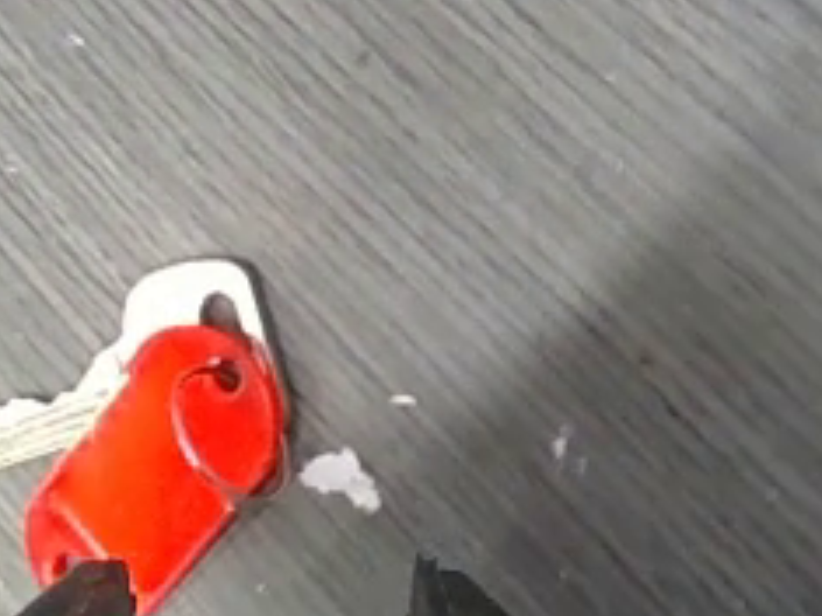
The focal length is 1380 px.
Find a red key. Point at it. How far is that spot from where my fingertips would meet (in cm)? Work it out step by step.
Where the fingertips would meet: at (265, 597), depth: about 14.9 cm
Red key: at (190, 435), depth: about 15.8 cm
Forward = object depth - fingertip depth = 15.8 - 14.9 = 0.9 cm
Right of the fingertips: about -0.9 cm
Down from the fingertips: about -1.7 cm
Total distance = sqrt(forward^2 + right^2 + down^2) = sqrt(0.9^2 + (-0.9)^2 + (-1.7)^2) = 2.1 cm
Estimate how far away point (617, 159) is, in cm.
13.8
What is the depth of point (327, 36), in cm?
15.2
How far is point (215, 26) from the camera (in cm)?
15.9
